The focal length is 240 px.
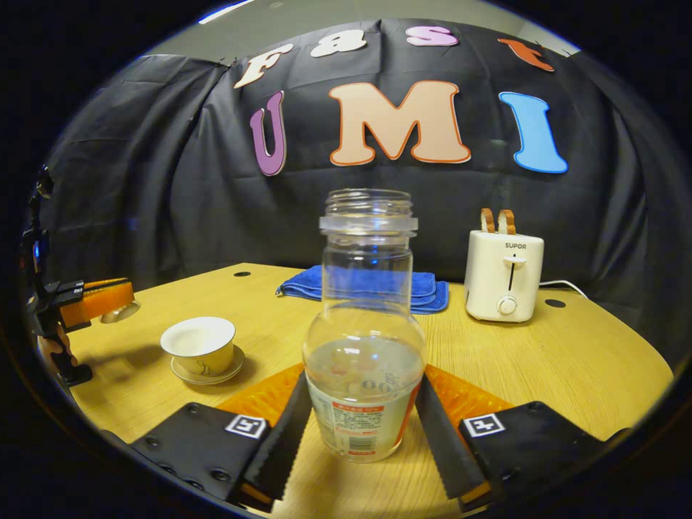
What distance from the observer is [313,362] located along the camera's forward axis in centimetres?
9.2

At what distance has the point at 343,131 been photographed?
0.556 meters

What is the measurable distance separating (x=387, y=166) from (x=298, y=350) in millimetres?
519

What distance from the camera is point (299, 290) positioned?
1.593ft

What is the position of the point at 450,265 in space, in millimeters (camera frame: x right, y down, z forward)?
(274, 17, 555)

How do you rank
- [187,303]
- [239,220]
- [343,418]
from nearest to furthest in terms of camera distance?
1. [343,418]
2. [187,303]
3. [239,220]

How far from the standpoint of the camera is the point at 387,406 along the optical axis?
3.29 inches

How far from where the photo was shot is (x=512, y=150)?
1.338 feet

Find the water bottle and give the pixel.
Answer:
(363, 375)

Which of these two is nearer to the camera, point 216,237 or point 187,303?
point 187,303

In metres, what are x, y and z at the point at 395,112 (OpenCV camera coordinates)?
(0.121, -0.452, 0.491)

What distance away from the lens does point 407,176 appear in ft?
1.753

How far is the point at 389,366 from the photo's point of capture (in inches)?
3.30

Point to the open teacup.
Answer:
(200,344)

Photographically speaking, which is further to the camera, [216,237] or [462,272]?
[216,237]

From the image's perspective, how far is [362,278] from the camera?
87mm

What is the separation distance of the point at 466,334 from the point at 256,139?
33.47 inches

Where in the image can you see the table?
[574,367]

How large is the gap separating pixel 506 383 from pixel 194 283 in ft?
2.556

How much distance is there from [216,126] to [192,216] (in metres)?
0.465
